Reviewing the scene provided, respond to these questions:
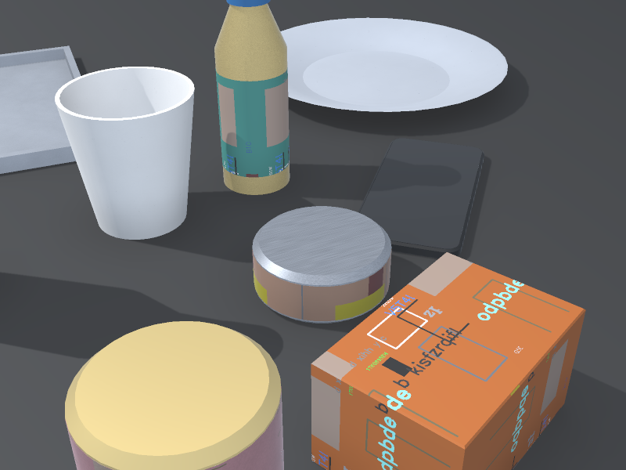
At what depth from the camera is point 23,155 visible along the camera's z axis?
2.071ft

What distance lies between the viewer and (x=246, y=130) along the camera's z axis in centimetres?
57.4

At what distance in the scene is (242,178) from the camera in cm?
59.7

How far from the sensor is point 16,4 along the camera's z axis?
100.4cm

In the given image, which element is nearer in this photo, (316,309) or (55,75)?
(316,309)

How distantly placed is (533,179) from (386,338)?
30.4 cm

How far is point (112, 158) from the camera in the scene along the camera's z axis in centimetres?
50.7

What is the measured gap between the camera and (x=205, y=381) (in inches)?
10.88

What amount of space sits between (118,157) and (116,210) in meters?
0.044

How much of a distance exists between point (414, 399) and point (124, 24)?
72.9 cm

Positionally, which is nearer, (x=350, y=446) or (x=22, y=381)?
(x=350, y=446)

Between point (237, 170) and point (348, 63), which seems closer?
point (237, 170)

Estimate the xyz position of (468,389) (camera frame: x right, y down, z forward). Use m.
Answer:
(0.066, 0.065, 0.338)

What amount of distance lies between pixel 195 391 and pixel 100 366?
3.7 centimetres

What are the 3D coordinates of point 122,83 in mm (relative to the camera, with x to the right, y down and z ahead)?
(-134, -107, 564)

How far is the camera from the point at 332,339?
0.463m

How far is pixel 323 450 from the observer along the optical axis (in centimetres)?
37.7
